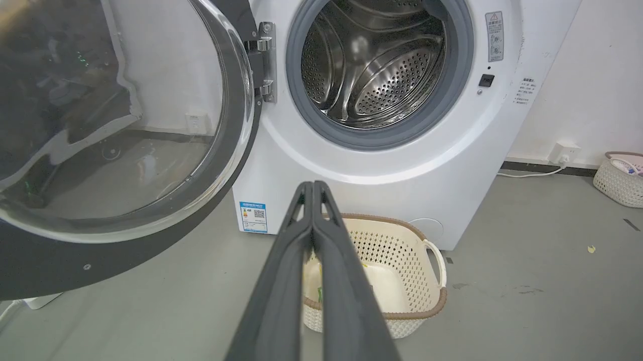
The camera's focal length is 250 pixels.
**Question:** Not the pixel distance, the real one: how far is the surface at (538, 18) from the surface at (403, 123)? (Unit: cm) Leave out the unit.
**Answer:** 27.3

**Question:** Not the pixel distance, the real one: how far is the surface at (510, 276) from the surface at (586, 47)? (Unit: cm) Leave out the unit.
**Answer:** 89.6

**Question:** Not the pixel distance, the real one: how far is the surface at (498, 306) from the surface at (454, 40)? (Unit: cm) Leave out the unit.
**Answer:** 62.2

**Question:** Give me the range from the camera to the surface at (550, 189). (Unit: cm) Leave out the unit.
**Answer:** 101.5

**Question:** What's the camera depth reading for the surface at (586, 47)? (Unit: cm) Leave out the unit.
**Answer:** 83.3

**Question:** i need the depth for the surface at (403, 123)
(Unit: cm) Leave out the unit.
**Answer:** 52.9

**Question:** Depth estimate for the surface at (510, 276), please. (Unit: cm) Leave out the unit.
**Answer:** 66.0

